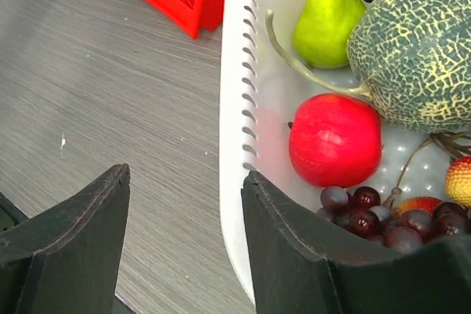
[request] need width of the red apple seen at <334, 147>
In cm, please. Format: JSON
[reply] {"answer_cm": 7}
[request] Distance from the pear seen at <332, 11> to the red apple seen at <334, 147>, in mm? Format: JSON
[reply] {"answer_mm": 118}
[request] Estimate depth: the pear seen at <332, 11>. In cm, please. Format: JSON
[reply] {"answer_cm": 32}
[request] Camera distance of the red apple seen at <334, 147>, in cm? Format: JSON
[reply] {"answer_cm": 28}
